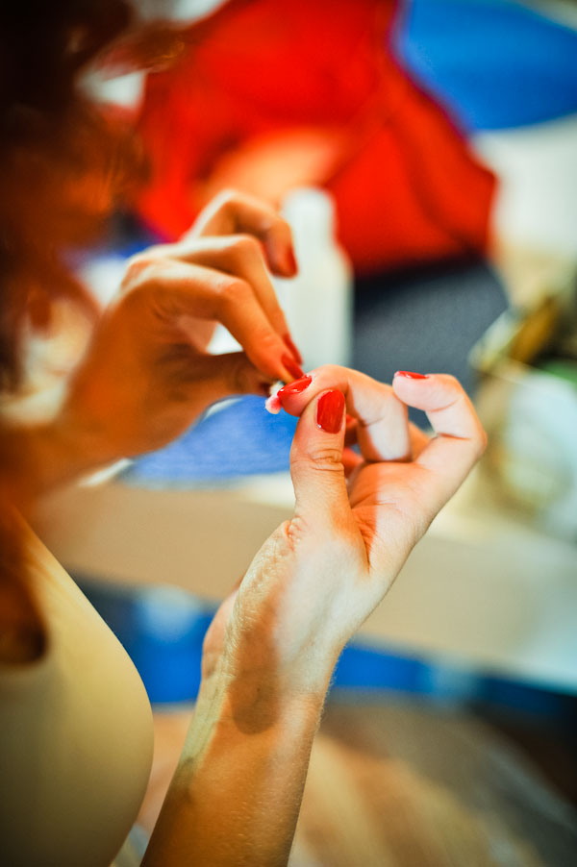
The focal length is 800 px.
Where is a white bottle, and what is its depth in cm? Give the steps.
Position in the image: (317, 282)
Endpoints: (308, 187), (325, 362)
Apparent size = sqrt((325 - 308)^2 + (362 - 187)^2) = 176 px
Actual size ≈ 14.0 cm
Distance from the camera = focal length * actual size / apparent size = 800 * 14.0 / 176 = 63.6 cm
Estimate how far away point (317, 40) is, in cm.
75.2
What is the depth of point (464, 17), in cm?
81.8
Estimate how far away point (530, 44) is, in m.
0.83
